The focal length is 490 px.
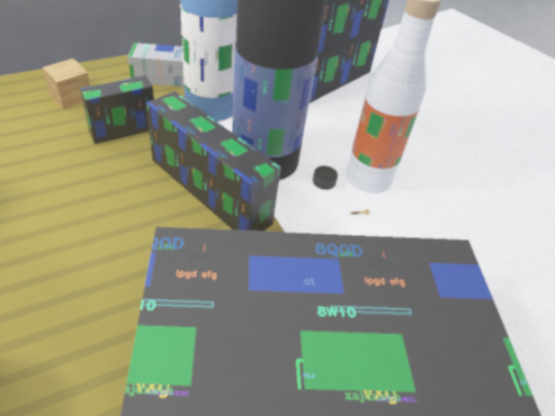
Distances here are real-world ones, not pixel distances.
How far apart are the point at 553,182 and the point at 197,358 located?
523mm

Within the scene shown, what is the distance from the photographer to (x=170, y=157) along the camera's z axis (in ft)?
1.850

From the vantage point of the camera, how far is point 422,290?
440 mm

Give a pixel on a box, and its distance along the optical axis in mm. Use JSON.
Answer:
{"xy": [213, 163], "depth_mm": 499}

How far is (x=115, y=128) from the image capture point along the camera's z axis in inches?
24.18

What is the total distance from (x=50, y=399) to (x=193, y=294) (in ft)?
0.469

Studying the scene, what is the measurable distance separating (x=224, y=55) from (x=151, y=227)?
23.7cm

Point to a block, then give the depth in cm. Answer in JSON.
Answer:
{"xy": [66, 82], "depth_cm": 64.0}

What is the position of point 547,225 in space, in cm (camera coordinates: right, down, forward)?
(31.7, 2.0, 59.6)

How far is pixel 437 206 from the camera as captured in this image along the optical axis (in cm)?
60.0

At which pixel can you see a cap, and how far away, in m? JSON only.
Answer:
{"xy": [324, 178], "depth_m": 0.594}

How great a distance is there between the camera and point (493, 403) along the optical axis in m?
0.375

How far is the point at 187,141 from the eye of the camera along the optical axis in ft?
1.693

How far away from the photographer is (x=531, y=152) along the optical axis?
2.280 feet

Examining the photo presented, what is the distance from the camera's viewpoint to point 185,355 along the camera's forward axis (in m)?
0.373

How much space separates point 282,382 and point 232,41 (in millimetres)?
414

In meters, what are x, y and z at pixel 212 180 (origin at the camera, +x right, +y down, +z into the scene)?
(-0.070, -0.030, 0.518)
